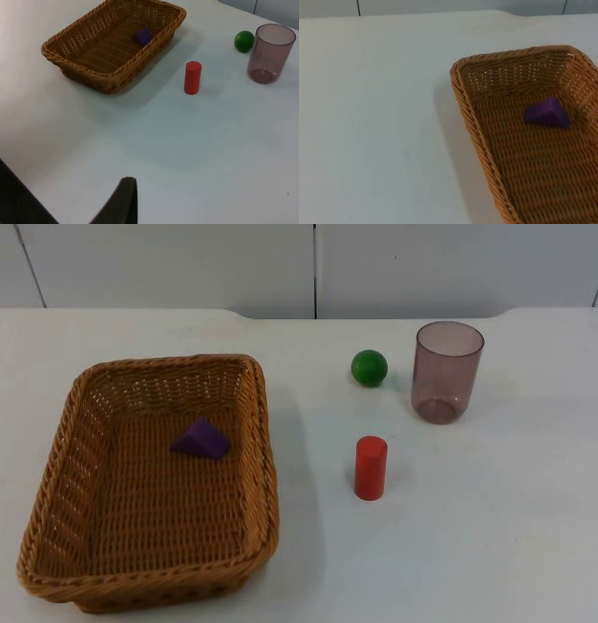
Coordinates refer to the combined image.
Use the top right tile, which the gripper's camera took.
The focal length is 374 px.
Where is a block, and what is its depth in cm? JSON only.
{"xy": [546, 114], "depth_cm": 51.3}
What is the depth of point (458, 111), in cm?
57.1
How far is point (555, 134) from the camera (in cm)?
52.0
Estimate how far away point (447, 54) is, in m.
0.67
